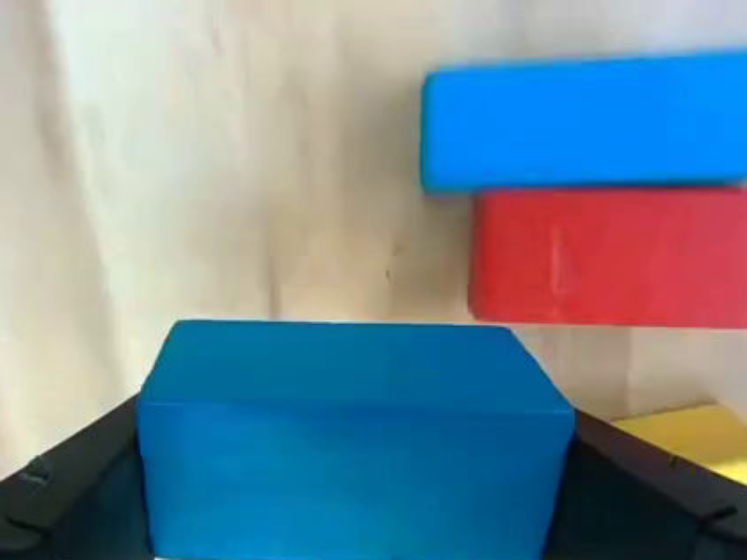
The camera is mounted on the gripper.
Q: How does the arm need to move the fingertips, in the gripper frame, to reach the yellow block at x=701, y=434? Measure in m. Roughly is fine.
A: Approximately 0.09m to the right, 0.02m down and 0.03m forward.
Q: What distance lies between the red block at x=594, y=256 and the tips of the gripper? Measure in m. Roughly is fine.
A: About 0.07m straight-line.
Q: What's the straight-line gap from fingertip to the blue block at x=354, y=443? Measure in m. Roughly is fine.
A: 0.03m.
